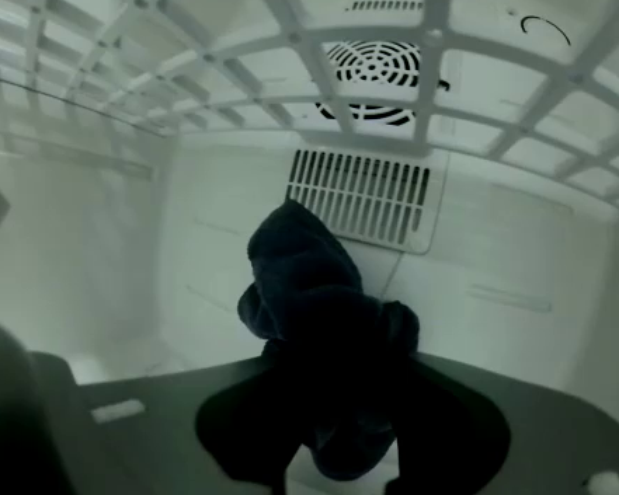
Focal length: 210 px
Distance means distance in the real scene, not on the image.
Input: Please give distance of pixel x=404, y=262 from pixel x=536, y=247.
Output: 8 cm
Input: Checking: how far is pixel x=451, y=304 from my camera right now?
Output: 10 cm
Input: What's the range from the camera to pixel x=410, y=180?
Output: 11 cm
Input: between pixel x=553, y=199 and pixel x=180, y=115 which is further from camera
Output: Pixel x=180, y=115
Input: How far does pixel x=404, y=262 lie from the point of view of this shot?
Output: 11 cm
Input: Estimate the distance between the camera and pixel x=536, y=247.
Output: 8 cm
